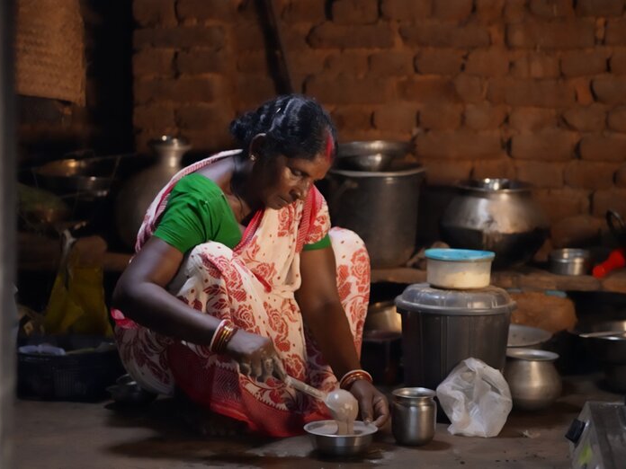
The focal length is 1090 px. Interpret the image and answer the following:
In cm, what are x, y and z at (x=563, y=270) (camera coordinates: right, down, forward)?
(114, 17, 494)

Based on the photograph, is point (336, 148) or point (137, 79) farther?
point (137, 79)

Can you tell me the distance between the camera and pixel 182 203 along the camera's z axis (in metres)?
3.49

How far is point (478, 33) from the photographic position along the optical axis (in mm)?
5317

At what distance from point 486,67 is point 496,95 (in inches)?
5.7

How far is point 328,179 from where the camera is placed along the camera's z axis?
16.7 ft

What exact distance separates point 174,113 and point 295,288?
185 cm

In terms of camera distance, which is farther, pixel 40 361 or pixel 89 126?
pixel 89 126

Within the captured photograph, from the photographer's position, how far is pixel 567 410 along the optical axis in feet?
13.8

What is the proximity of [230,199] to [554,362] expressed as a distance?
1791mm

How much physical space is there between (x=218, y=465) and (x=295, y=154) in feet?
3.26

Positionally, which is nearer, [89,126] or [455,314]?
[455,314]

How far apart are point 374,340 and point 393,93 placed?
143 centimetres

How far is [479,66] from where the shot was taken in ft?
17.5

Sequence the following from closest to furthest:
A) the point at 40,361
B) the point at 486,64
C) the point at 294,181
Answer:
the point at 294,181 → the point at 40,361 → the point at 486,64

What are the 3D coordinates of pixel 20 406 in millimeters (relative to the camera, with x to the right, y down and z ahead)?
(-1111, 654, 4159)

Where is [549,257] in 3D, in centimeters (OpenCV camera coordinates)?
(110, 11, 505)

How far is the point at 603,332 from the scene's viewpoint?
14.0ft

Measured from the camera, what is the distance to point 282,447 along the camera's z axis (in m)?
3.56

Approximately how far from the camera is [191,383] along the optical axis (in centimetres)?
364

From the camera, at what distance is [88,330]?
15.3ft

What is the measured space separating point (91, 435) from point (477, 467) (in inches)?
51.9

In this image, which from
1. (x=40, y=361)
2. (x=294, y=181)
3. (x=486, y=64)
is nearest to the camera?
(x=294, y=181)
